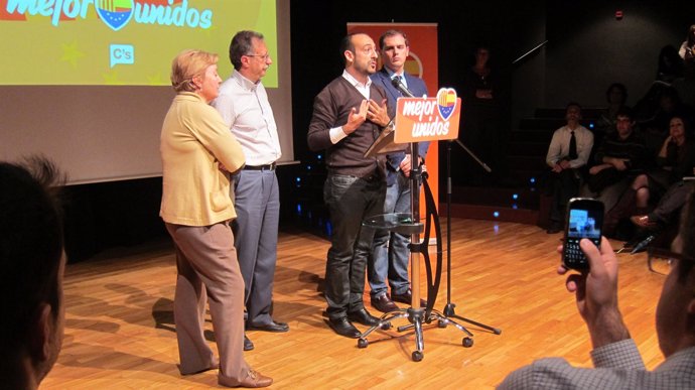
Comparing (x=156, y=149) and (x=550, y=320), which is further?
(x=156, y=149)

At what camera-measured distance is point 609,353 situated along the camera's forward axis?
1.31m

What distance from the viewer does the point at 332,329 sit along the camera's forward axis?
4410mm

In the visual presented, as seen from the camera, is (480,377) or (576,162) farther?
(576,162)

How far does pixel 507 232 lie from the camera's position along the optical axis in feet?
24.6

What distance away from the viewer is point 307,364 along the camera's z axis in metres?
3.85

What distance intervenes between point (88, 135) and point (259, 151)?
79.3 inches

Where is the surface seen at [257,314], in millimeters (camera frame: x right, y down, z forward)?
(-503, 668, 4371)

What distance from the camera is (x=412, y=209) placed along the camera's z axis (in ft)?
12.7

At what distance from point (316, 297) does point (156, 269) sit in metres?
1.60

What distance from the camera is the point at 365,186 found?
426cm

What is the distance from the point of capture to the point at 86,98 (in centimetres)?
548

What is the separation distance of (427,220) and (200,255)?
134cm

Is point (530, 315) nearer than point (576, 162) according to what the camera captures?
Yes

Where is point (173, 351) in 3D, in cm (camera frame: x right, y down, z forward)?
(-91, 81, 409)

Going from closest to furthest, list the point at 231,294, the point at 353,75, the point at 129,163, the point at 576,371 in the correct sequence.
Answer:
1. the point at 576,371
2. the point at 231,294
3. the point at 353,75
4. the point at 129,163

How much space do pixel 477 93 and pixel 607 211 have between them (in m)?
2.30

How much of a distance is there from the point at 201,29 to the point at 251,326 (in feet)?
8.20

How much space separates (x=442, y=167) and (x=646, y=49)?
3.49m

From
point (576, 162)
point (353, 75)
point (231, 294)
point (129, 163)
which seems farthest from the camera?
point (576, 162)

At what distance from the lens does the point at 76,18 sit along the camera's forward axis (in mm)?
5238

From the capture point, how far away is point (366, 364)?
383 cm

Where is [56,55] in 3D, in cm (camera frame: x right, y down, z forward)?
(-193, -92, 520)
